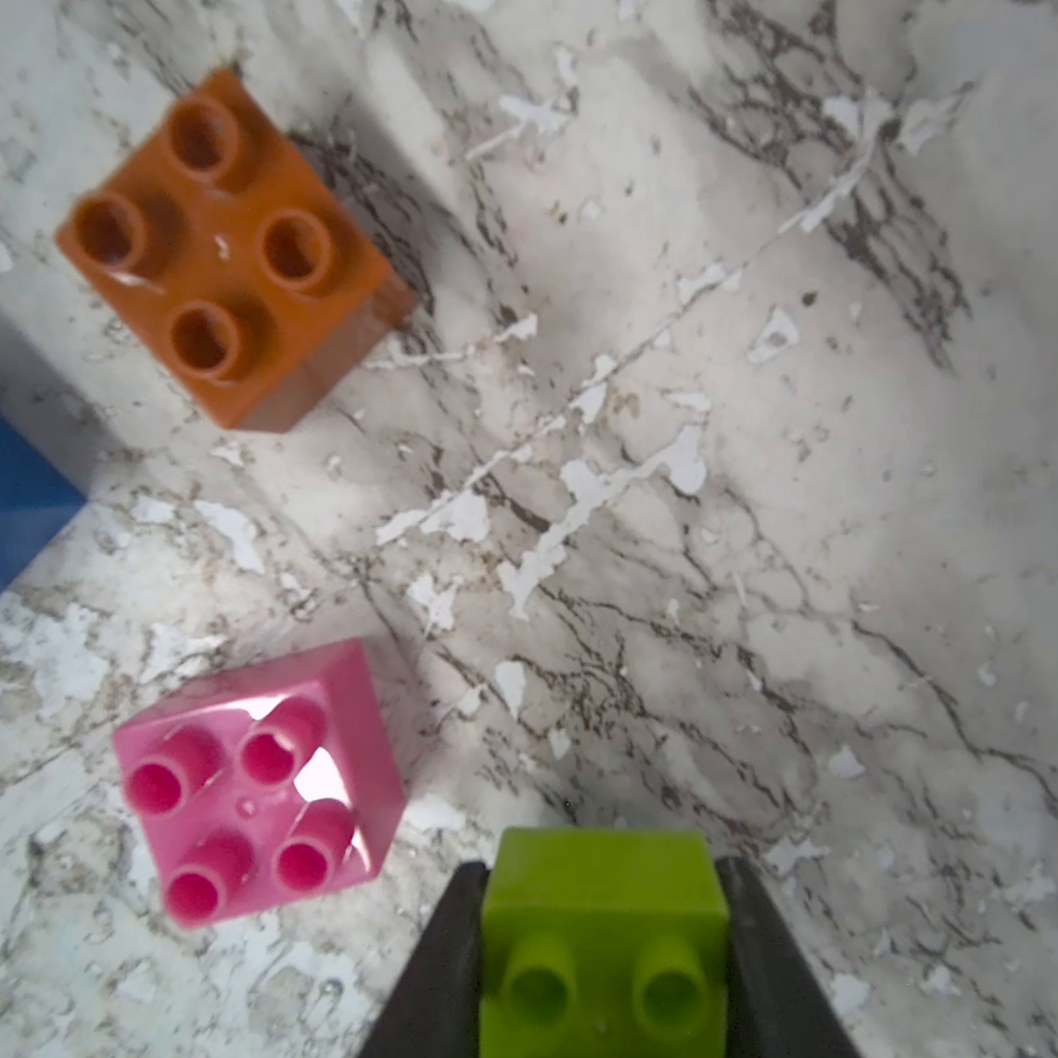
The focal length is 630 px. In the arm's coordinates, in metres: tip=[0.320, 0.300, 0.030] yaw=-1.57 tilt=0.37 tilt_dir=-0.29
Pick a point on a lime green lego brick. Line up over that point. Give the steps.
Lime green lego brick: at (602, 920)
Where the gripper would land: (590, 904)
Error right in the picture ≈ -0.001 m
Error up in the picture ≈ 0.012 m (measured in the arm's xy plane; from this camera angle, the point appears below the landing spot)
Picture right, in the arm's axes = (cos(yaw), sin(yaw)) = (cos(-1.57), sin(-1.57)) = (0.001, -1.000)
Picture up, in the arm's axes = (-sin(yaw), cos(yaw)) = (1.000, 0.001)
Move = error right × picture right + error up × picture up = -0.001 × (0.001, -1.000) + 0.012 × (1.000, 0.001) = (0.012, 0.001) m
New position = tip + move = (0.320, 0.300) + (0.012, 0.001) = (0.332, 0.301) m
Distance to move = √(0.012² + 0.001²) = 0.012 m
Lined up already (within 0.02 m)? 0.012 < 0.02, so yes
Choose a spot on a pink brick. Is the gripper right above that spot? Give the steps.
Pink brick: at (261, 779)
Where the gripper would land: (590, 904)
Error right in the picture ≈ -0.047 m
Error up in the picture ≈ 0.021 m
Picture right, in the arm's axes = (cos(yaw), sin(yaw)) = (cos(-1.57), sin(-1.57)) = (0.001, -1.000)
Picture up, in the arm's axes = (-sin(yaw), cos(yaw)) = (1.000, 0.001)
Move = error right × picture right + error up × picture up = -0.047 × (0.001, -1.000) + 0.021 × (1.000, 0.001) = (0.021, 0.047) m
New position = tip + move = (0.320, 0.300) + (0.021, 0.047) = (0.341, 0.347) m
Distance to move = √(0.021² + 0.047²) = 0.051 m
Lined up (within 0.02 m)? 0.051 ≥ 0.02, so no
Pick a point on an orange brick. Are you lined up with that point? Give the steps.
Orange brick: at (231, 250)
Where the gripper would land: (590, 904)
Error right in the picture ≈ -0.049 m
Error up in the picture ≈ 0.089 m
Picture right, in the arm's axes = (cos(yaw), sin(yaw)) = (cos(-1.57), sin(-1.57)) = (0.001, -1.000)
Picture up, in the arm's axes = (-sin(yaw), cos(yaw)) = (1.000, 0.001)
Move = error right × picture right + error up × picture up = -0.049 × (0.001, -1.000) + 0.089 × (1.000, 0.001) = (0.089, 0.049) m
New position = tip + move = (0.320, 0.300) + (0.089, 0.049) = (0.409, 0.349) m
Distance to move = √(0.089² + 0.049²) = 0.102 m
Lined up (within 0.02 m)? 0.102 ≥ 0.02, so no
